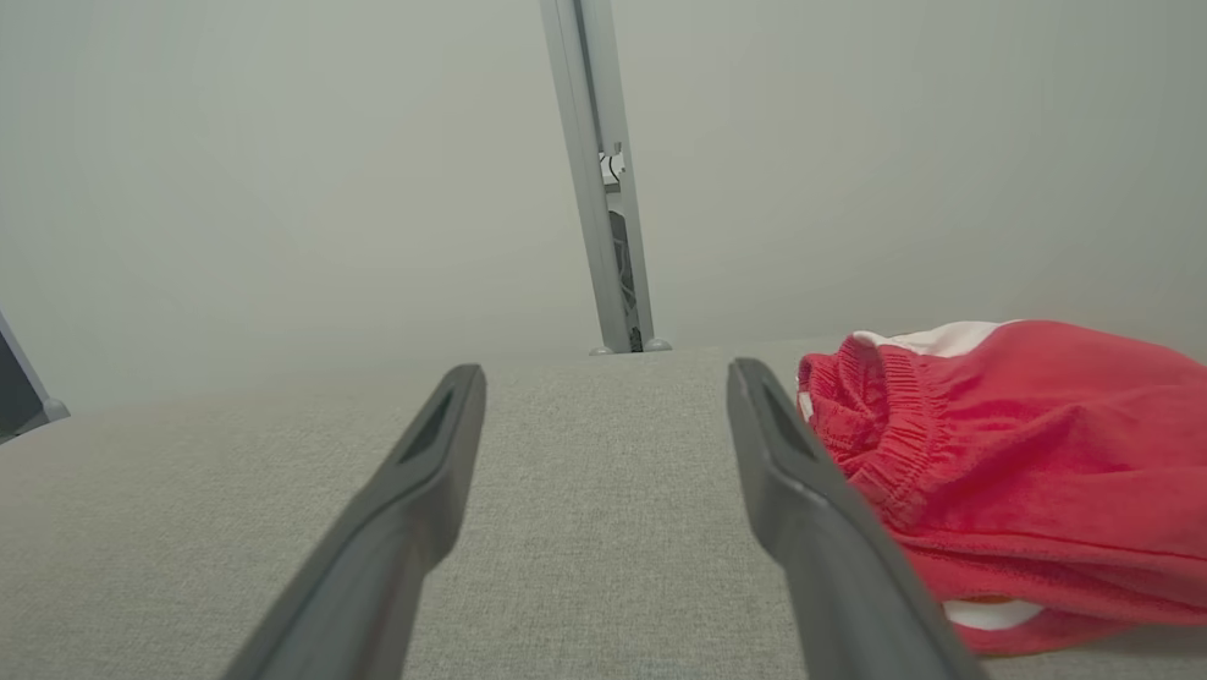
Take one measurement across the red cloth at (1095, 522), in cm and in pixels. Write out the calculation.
Real span ≈ 12.1 cm
Endpoints: (1082, 330), (1103, 635)
Apparent span = √((1103 - 1082)² + (635 - 330)²) = 306 px
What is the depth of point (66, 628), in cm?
29.4
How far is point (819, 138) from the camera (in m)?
0.668
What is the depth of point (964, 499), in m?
0.219
